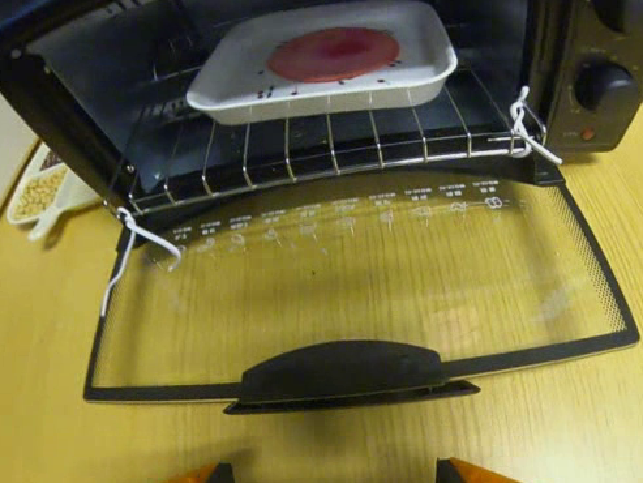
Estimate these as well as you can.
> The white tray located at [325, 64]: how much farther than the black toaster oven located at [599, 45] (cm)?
About 7.4 cm
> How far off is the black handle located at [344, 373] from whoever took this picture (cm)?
About 21.5 cm
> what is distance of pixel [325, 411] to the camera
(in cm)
About 21.1 cm
